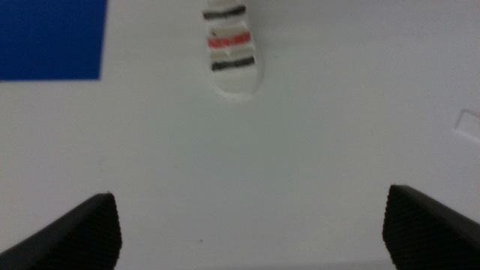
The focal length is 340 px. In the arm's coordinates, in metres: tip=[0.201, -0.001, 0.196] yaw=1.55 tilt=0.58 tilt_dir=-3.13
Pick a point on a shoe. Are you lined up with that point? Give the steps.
Shoe: at (233, 52)
Going straight down, the gripper lands at: (251, 221)
Error right in the image ≈ -0.015 m
Error up in the image ≈ 0.149 m
Image right, in the arm's axes = (cos(yaw), sin(yaw)) = (cos(1.55), sin(1.55)) = (0.021, 1.000)
Image up, in the arm's axes = (-sin(yaw), cos(yaw)) = (-1.000, 0.021)
Move = error right * image right + error up * image up = -0.015 * (0.021, 1.000) + 0.149 * (-1.000, 0.021) = (-0.149, -0.012) m
Goal = tip + move = (0.201, -0.001) + (-0.149, -0.012) = (0.052, -0.013) m
Length of the move = sqrt((-0.149)^2 + (-0.012)^2) = 0.149 m
Lined up (within 0.02 m)? 0.149 >= 0.02, so no
